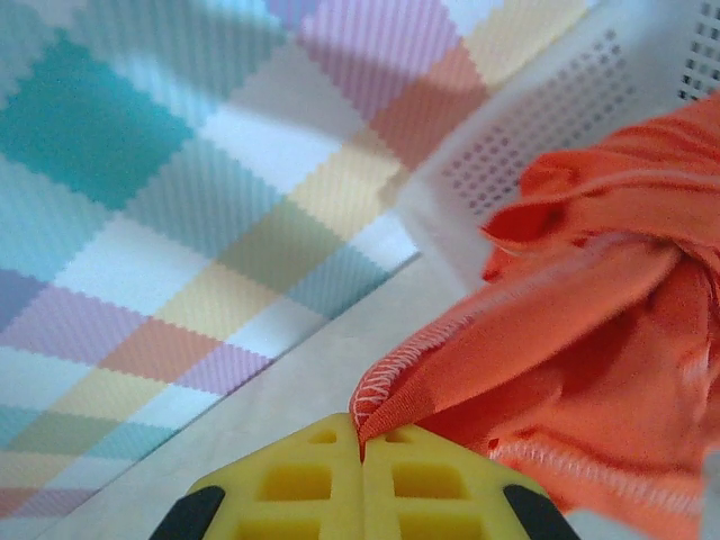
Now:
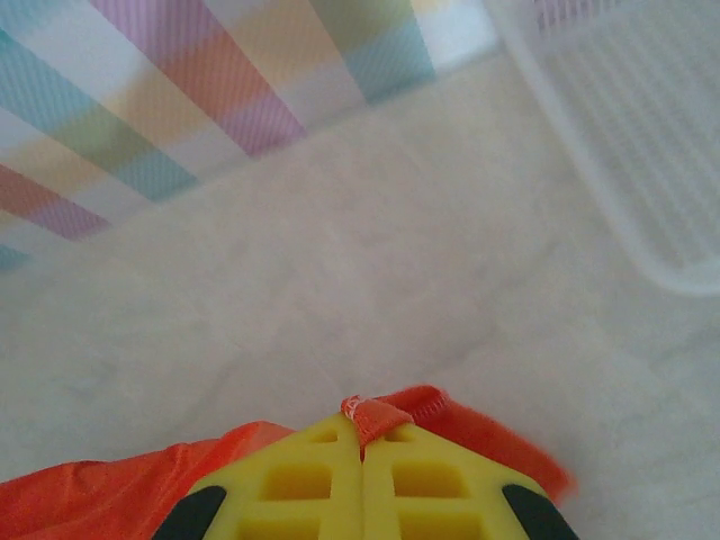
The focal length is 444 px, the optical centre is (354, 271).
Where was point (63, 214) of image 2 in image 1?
[48, 500]
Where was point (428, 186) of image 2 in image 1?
hidden
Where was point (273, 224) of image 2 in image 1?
hidden
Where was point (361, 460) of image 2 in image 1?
on the gripper
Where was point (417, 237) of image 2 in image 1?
hidden
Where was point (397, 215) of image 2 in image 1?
hidden
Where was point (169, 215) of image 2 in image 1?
[156, 477]
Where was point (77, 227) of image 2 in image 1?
[67, 504]
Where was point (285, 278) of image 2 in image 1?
out of view
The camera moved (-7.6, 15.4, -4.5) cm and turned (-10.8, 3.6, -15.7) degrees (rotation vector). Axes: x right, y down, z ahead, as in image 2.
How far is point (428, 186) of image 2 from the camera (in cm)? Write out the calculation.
Match in image 1: hidden, so can't triangulate
Depth by eye ≈ 46.6 cm
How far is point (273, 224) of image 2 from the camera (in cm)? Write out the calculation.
Match in image 1: hidden, so can't triangulate
Depth by eye ≈ 53.6 cm
